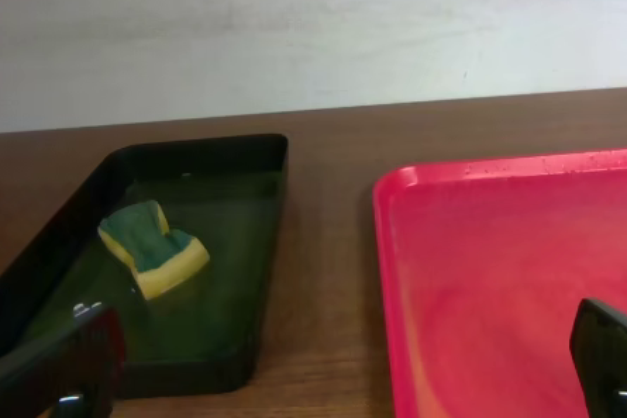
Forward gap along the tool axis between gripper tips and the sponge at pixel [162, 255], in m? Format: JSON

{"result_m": 0.206}

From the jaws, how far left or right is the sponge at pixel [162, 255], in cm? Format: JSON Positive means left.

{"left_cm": 14.0}

